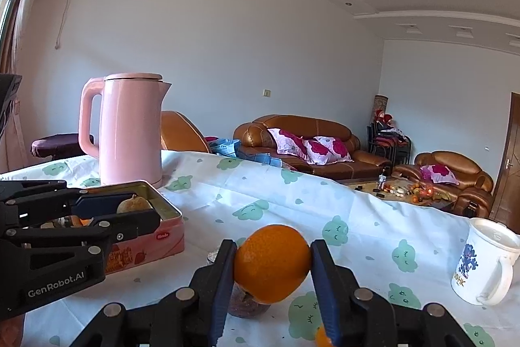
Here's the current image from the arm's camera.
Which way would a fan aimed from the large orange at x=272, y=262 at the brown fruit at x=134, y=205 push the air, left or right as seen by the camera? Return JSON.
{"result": "left"}
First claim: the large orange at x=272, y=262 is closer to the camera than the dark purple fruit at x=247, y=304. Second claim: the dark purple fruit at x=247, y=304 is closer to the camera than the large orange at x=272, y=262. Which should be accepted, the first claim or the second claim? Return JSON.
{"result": "the first claim"}
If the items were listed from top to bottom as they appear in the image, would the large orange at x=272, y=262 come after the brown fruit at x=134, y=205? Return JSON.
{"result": "yes"}
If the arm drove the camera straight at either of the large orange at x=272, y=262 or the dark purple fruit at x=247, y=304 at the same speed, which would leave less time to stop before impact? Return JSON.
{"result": "the large orange"}
